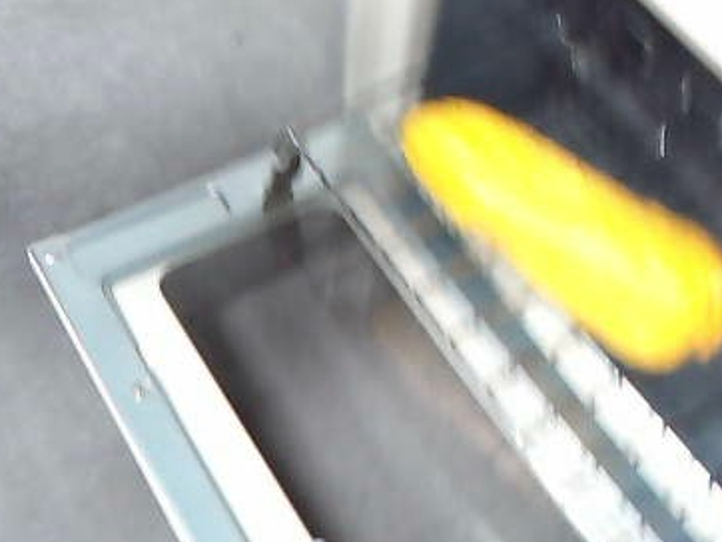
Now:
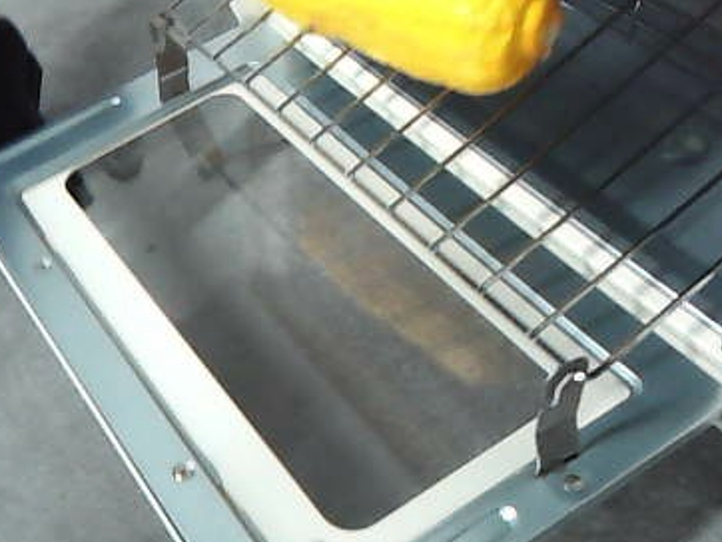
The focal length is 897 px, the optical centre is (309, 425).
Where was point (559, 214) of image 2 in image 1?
[637, 422]
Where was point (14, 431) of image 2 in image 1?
[8, 489]
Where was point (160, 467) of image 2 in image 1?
out of view
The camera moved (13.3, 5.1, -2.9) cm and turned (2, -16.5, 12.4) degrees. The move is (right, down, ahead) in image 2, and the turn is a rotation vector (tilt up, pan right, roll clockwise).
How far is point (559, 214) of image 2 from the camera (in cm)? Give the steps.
Same point in image 1: (637, 422)
Lens distortion: small
Without the rotation = (637, 422) rotated by (-2, 16.5, -12.4) degrees = (965, 342)
Parallax in x = 965 - 559 = 406 px
Pixels from centre = 965 - 309 = 656 px
Depth = (focal length * move right - pixels from centre * move ahead) / parallax = (897 * 13.3 - 656 * (-2.9)) / 406 = (11930.1 - (-1902.4)) / 406 = 13832.5 / 406 = 34.1 cm
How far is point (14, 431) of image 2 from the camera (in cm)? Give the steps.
Same point in image 1: (8, 489)
Lens distortion: small
Without the rotation = (8, 489) rotated by (-2, 16.5, -12.4) degrees = (297, 550)
Parallax in x = 297 - 14 = 283 px
Pixels from centre = 297 - 309 = -12 px
Depth = (focal length * move right - pixels from centre * move ahead) / parallax = (897 * 13.3 - (-12) * (-2.9)) / 283 = (11930.1 - 34.8) / 283 = 11895.3 / 283 = 42.0 cm
